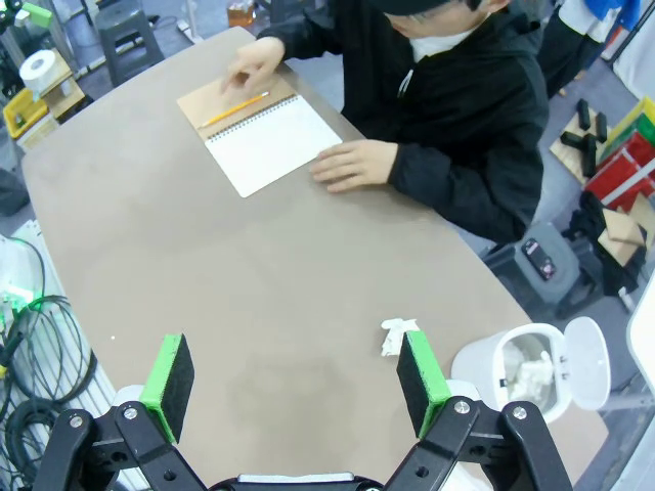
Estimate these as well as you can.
In camera coordinates, the point at (x=266, y=355) has a depth of 51.4 cm.
From the viewpoint of this photo, the point at (x=184, y=203) is 58.4 cm away.
Along the camera's viewing axis, the point at (x=237, y=216) is 58.4 cm out.
Between the point at (x=174, y=300) and the point at (x=377, y=185), the one closer to the camera is the point at (x=174, y=300).
The point at (x=476, y=97) appears at a camera distance of 51.9 cm.
The point at (x=277, y=413) has a depth from the camera of 48.6 cm.
